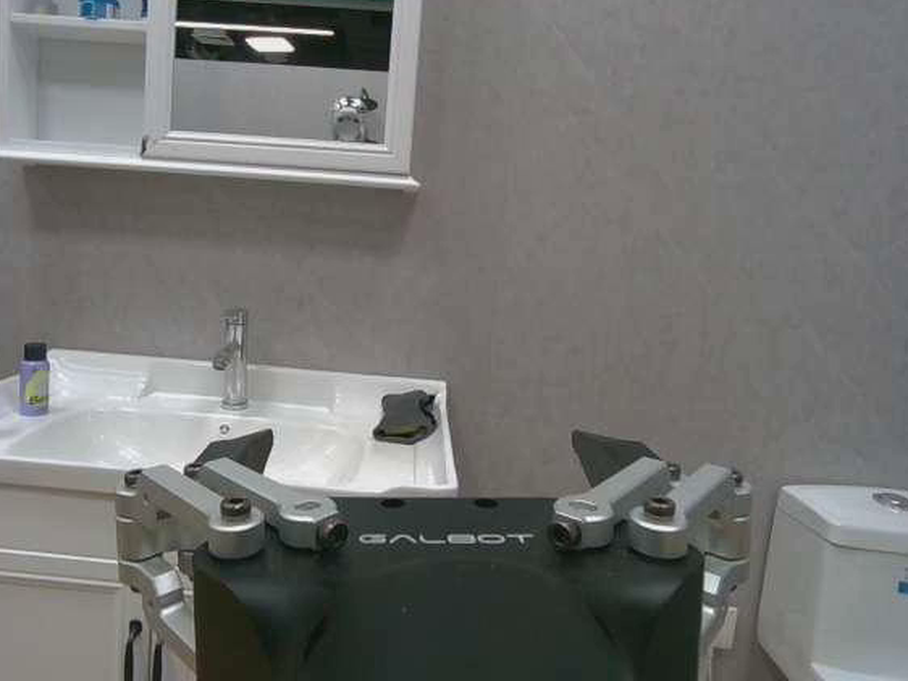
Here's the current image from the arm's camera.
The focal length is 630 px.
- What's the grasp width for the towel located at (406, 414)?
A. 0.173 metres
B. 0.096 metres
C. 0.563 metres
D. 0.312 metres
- B.
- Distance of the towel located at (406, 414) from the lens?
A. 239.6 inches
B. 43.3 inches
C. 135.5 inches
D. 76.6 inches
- B.
